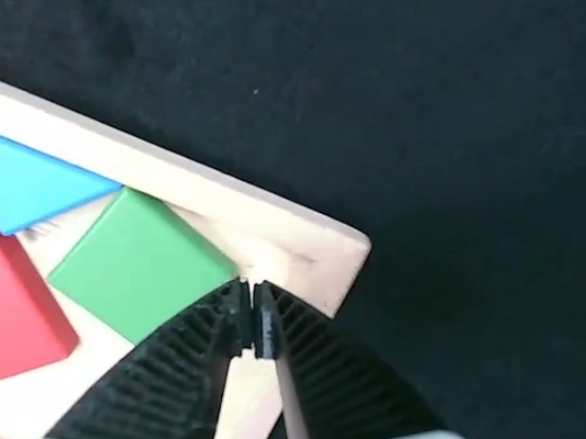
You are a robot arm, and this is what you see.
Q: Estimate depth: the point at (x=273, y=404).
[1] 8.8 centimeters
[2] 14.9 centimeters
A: [2]
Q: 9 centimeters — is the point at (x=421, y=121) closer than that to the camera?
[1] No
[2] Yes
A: [1]
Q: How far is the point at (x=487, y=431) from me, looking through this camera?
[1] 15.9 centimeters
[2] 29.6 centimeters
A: [1]
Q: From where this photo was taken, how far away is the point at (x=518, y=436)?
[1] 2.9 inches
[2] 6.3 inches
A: [2]
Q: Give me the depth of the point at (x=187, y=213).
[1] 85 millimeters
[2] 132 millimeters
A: [2]
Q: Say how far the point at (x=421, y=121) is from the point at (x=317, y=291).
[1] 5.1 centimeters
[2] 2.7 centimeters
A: [1]
